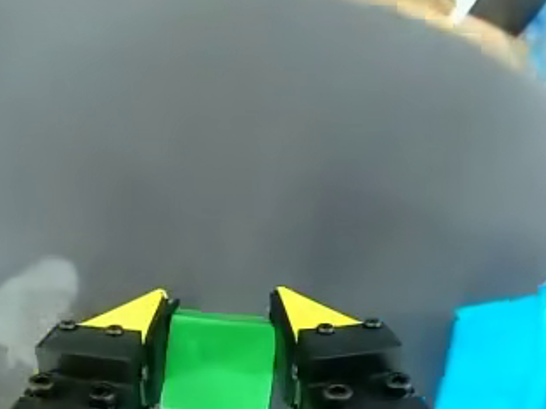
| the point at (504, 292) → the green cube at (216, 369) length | 163 millimetres |
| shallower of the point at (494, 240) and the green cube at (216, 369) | The green cube at (216, 369) |
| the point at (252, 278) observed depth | 162 millimetres |
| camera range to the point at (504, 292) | 175 millimetres |
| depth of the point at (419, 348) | 161 millimetres |
